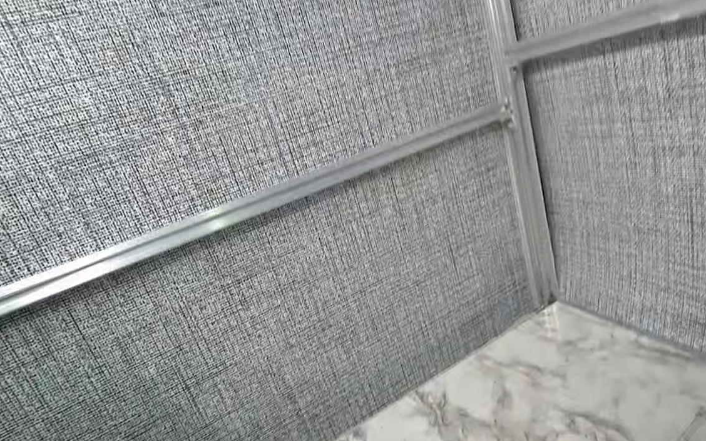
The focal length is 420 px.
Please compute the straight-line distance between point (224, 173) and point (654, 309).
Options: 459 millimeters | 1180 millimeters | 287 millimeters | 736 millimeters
736 millimeters
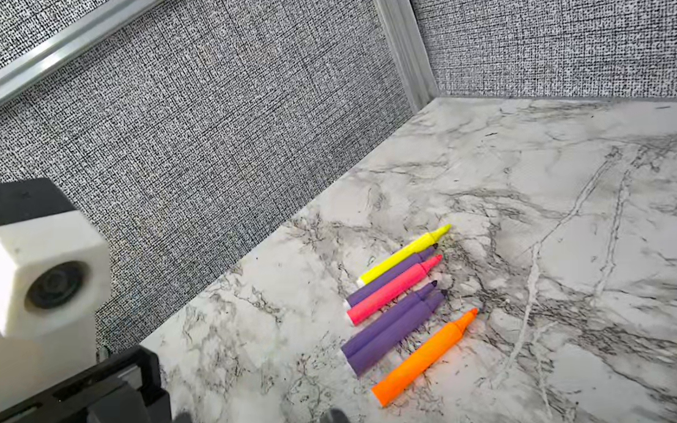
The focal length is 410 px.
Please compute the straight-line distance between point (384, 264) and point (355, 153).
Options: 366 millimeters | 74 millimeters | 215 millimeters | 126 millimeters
366 millimeters
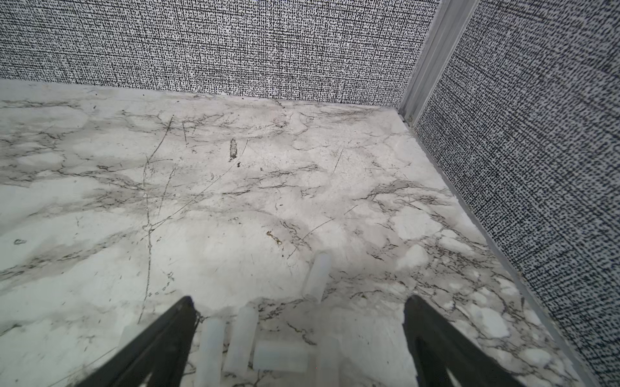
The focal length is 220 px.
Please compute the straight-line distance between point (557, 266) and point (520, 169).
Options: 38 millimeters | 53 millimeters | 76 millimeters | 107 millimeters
107 millimeters
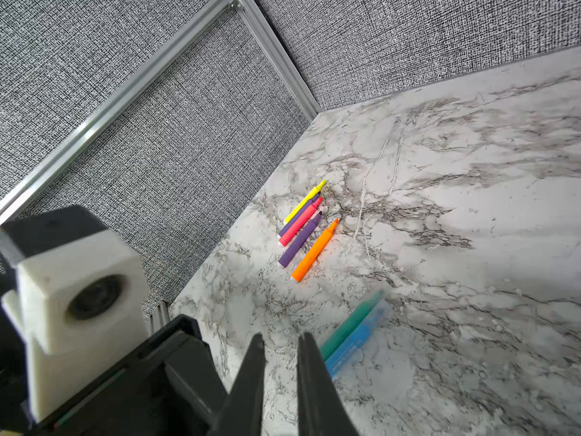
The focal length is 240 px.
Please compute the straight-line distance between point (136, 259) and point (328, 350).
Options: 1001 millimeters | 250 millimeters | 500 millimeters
250 millimeters
